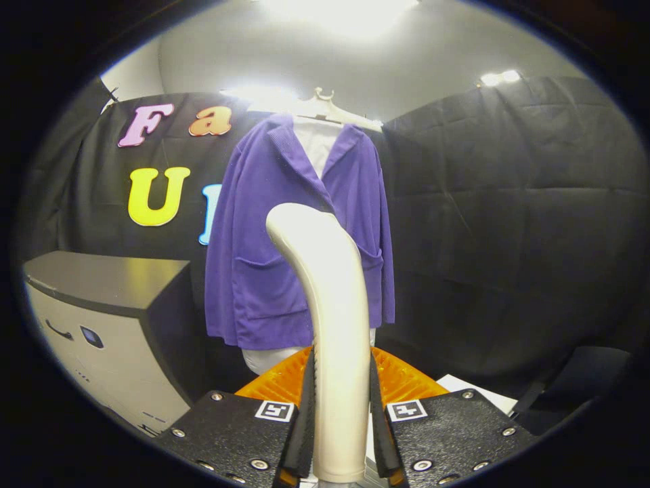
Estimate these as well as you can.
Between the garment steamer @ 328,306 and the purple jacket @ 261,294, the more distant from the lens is the purple jacket.
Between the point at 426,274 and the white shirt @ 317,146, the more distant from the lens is the point at 426,274.
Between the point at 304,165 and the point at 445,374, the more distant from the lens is the point at 445,374.
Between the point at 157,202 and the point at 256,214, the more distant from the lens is the point at 157,202.
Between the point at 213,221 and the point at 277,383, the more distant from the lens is the point at 213,221.
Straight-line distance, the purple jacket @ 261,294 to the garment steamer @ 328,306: 33.8 cm.
